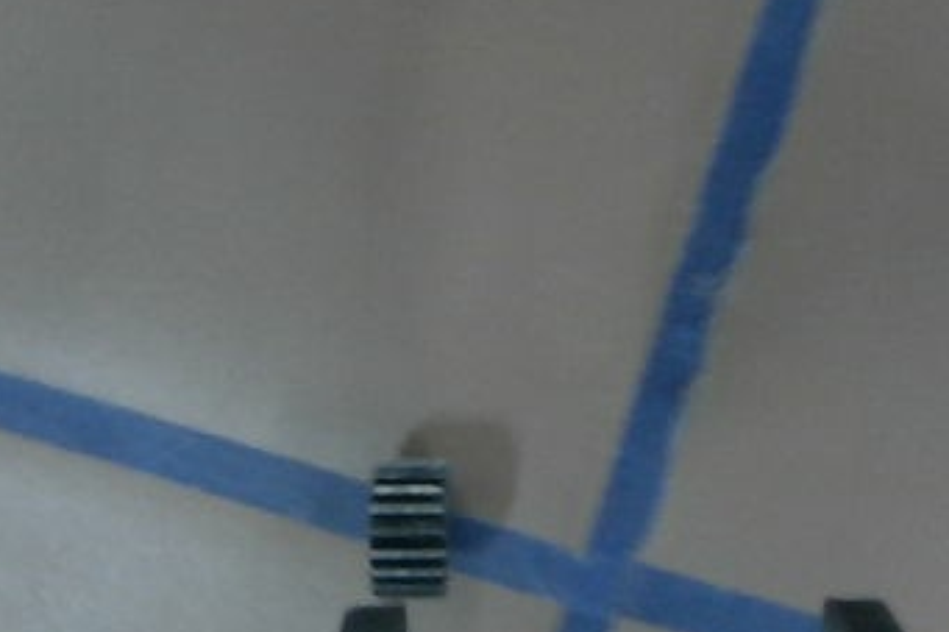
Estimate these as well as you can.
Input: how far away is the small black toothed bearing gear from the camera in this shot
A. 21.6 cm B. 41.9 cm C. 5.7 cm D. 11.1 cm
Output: A
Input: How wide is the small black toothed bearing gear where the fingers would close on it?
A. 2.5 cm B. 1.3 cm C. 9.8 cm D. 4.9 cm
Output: B
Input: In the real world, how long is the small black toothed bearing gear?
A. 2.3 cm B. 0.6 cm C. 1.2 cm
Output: A
